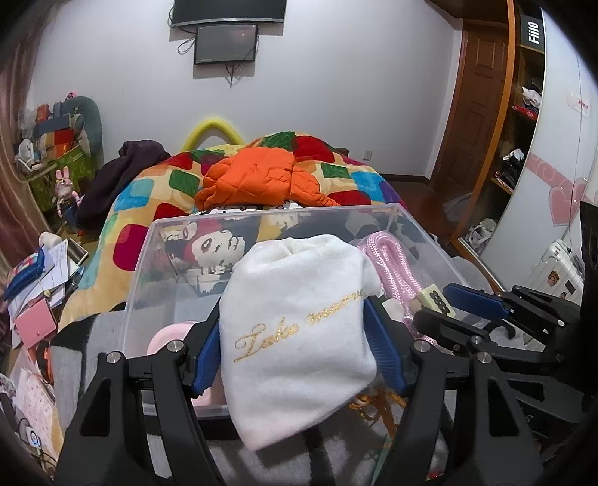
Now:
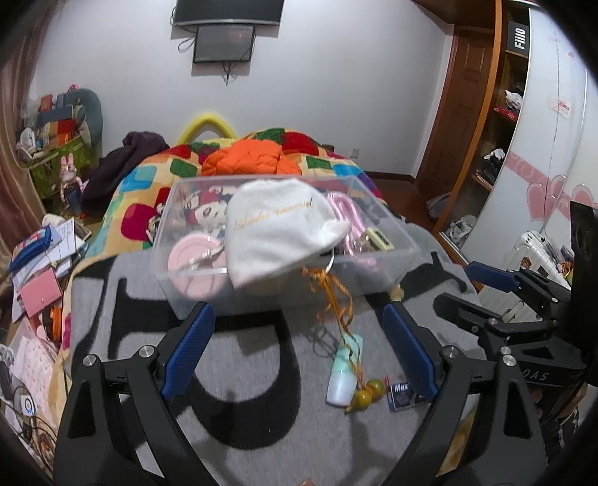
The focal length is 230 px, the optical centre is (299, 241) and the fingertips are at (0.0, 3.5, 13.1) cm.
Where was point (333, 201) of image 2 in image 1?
[376, 247]
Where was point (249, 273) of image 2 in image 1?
[270, 432]
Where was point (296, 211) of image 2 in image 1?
[343, 313]
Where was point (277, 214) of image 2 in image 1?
[313, 322]
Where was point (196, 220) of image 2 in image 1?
[193, 256]
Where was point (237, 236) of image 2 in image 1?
[244, 371]
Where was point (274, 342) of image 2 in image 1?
[303, 451]
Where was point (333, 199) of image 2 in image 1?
[375, 243]
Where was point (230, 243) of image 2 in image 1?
[233, 381]
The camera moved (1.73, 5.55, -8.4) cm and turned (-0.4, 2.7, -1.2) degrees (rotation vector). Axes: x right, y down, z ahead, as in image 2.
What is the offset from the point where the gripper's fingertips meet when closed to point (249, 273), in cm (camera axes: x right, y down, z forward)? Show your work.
In image 1: (270, 432)
Lens distortion: too large to triangulate
Estimated depth ≈ 15.3 cm
Right of the camera = (x − centre x) × depth ÷ focal length = (249 − 299) × 15.3 ÷ 230 = -3.3 cm
Down from the camera = (y − centre y) × depth ÷ focal length = (273 − 241) × 15.3 ÷ 230 = 2.1 cm
Offset = (right, down, depth) − fingertips = (-3.3, 2.1, 15.3) − (0.0, 3.5, 13.1) = (-3.3, -1.4, 2.2) cm
Between the fingers? no
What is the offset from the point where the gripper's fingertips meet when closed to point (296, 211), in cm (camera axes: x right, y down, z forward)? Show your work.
In image 1: (343, 313)
Lens distortion: small
Corrected for the turn = (343, 313) rotated by (0.4, -2.7, 1.2) degrees = (330, 311)
Shift in y = 311 − 211 = 100 px
Pixels from centre = 311 − 241 = 70 px
Depth = (focal length × move down − pixels from centre × move ahead) ÷ shift = (230 × 5.55 − 70 × (-8.4)) ÷ 100 = (1276.5 − (-588)) ÷ 100 = 1864.5 ÷ 100 = 18.6 cm
Right of the camera = (x − centre x) × depth ÷ focal length = (296 − 299) × 18.6 ÷ 230 = -0.2 cm
Down from the camera = (y − centre y) × depth ÷ focal length = (211 − 241) × 18.6 ÷ 230 = -2.4 cm
Offset = (right, down, depth) − fingertips = (-0.2, -2.4, 18.6) − (0.0, 3.5, 13.1) = (-0.2, -5.9, 5.5) cm
Between the fingers? no
